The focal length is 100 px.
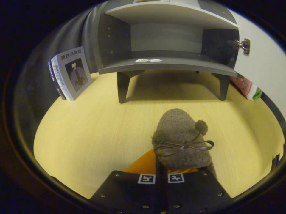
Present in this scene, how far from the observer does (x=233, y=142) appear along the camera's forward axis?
142mm

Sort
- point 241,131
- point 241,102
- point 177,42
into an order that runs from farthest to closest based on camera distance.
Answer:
point 177,42, point 241,102, point 241,131

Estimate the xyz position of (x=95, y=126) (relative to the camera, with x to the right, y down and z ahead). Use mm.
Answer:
(-129, 56, 236)

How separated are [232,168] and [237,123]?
0.152 metres

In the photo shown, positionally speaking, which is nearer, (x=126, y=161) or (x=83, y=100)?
(x=126, y=161)

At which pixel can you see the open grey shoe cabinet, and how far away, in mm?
(167, 64), 184 mm

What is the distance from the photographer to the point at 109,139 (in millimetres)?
202

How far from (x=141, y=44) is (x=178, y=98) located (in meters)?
0.359

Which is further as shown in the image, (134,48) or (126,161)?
(134,48)

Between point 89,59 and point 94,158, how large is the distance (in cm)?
79.1

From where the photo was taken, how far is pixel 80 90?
1.282ft

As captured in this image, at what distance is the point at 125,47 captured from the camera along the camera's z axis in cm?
31.8

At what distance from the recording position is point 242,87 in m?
0.258

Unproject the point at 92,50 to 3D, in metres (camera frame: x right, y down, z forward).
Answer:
(-0.428, -0.496, 0.560)

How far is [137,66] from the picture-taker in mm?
194

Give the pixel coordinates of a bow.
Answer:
(184, 146)

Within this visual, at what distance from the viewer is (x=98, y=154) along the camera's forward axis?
17.4cm

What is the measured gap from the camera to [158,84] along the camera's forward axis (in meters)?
0.353

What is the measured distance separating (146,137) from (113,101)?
0.572ft
